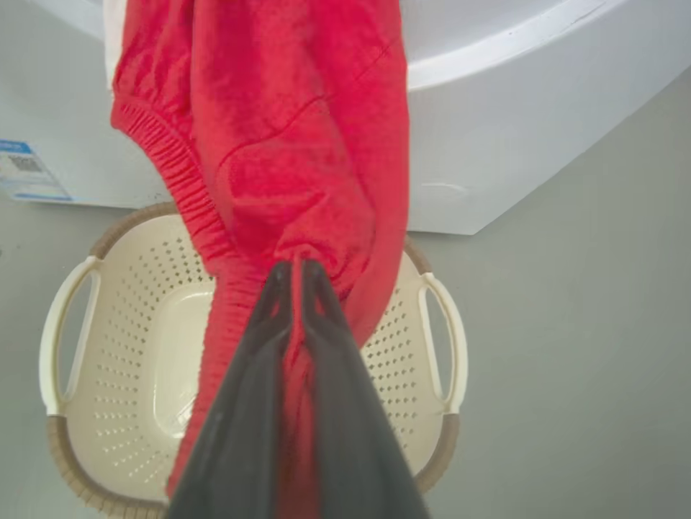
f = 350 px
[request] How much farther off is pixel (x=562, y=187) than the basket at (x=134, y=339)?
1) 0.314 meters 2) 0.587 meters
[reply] 1
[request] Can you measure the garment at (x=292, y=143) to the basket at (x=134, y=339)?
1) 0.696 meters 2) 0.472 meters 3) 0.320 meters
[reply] 3
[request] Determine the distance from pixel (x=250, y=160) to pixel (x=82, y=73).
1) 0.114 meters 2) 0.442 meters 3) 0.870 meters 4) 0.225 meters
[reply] 4
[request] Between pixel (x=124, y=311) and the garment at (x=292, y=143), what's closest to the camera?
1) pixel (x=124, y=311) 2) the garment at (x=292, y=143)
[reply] 2
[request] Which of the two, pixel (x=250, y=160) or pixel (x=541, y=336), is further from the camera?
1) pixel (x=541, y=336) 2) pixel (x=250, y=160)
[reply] 1
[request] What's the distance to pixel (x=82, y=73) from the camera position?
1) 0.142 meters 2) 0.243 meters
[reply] 2
